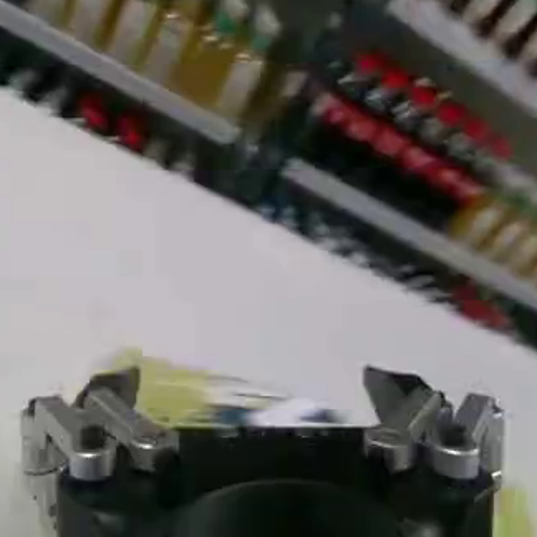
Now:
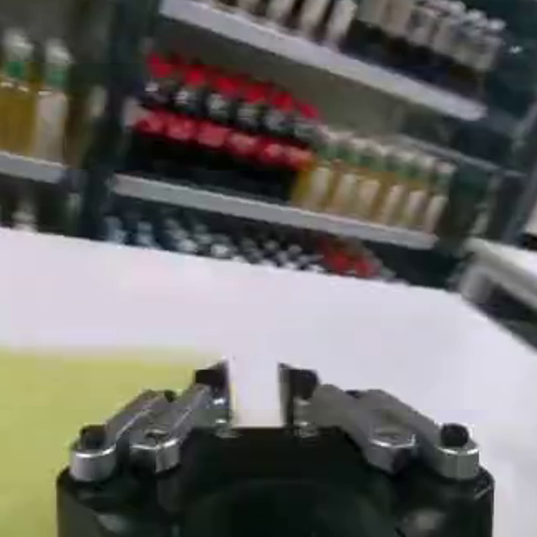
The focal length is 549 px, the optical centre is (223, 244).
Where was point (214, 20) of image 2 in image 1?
[435, 27]
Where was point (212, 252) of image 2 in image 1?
[350, 257]
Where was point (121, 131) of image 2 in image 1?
[306, 114]
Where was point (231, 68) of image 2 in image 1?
[430, 80]
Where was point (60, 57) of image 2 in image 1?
[268, 25]
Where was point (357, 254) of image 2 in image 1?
[490, 306]
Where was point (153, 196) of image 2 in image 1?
[314, 186]
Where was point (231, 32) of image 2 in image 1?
[448, 43]
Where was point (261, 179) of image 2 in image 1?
[423, 201]
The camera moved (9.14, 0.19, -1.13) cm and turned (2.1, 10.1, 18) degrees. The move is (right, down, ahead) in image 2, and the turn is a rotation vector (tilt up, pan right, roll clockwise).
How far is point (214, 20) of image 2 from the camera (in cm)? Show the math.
Match in image 1: (435, 27)
Lens distortion: small
Corrected for the turn = (435, 27) rotated by (-2.1, -10.1, -18) degrees = (260, 21)
Shift in x = 260 - 214 = 46 px
Pixels from centre = 260 - 223 = 37 px
Depth = (focal length · move right - pixels from centre · move ahead) / shift = (549 · 9.14 - 37 · (-1.13)) / 46 = (5017.86 - (-41.81)) / 46 = 5059.67 / 46 = 110.0 cm
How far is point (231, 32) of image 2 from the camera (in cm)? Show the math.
Match in image 1: (448, 43)
Lens distortion: small
Corrected for the turn = (448, 43) rotated by (-2.1, -10.1, -18) degrees = (276, 32)
Shift in x = 276 - 231 = 45 px
Pixels from centre = 276 - 223 = 53 px
Depth = (focal length · move right - pixels from centre · move ahead) / shift = (549 · 9.14 - 53 · (-1.13)) / 45 = (5017.86 - (-59.89)) / 45 = 5077.75 / 45 = 112.8 cm
